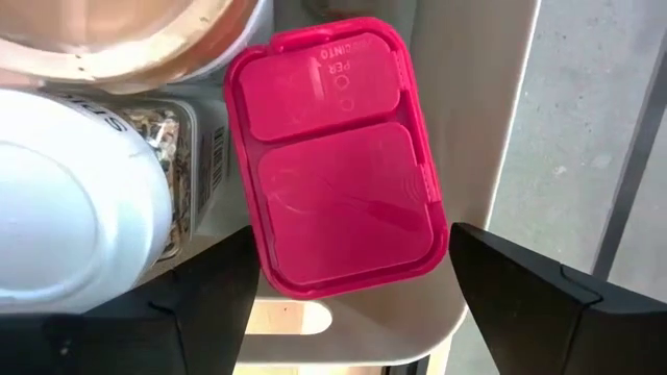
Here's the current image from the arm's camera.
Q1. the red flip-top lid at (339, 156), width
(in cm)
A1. 4.7 centimetres

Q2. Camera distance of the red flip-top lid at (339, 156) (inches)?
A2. 3.2 inches

